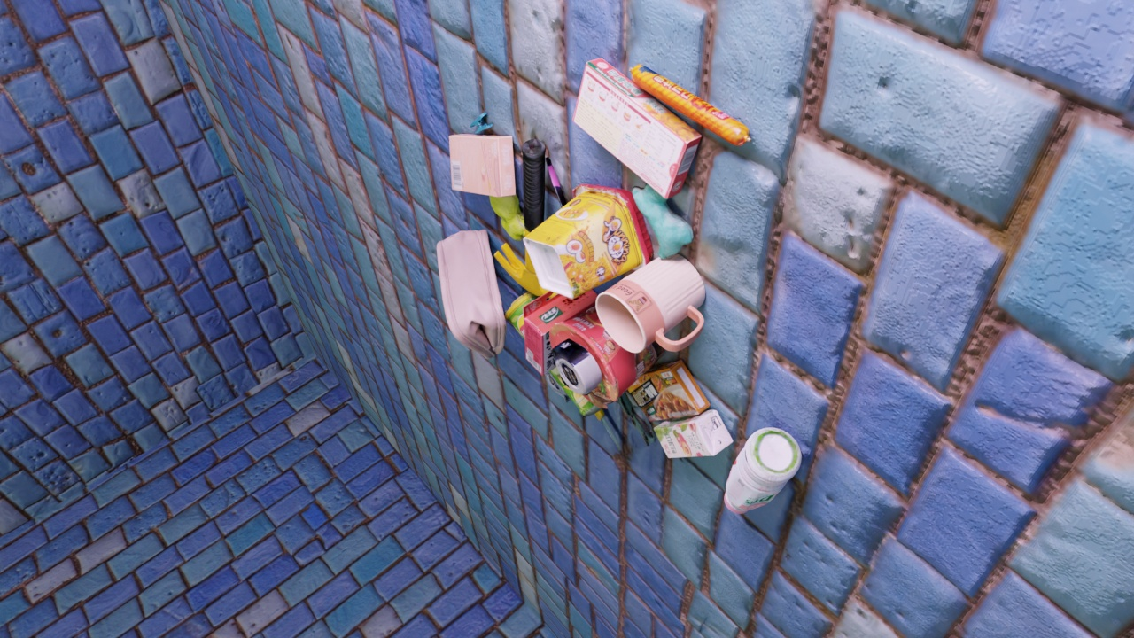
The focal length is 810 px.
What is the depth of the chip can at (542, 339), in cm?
132.1
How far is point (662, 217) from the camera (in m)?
0.909
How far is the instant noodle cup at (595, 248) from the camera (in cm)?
100.6
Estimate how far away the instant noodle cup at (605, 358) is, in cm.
112.0
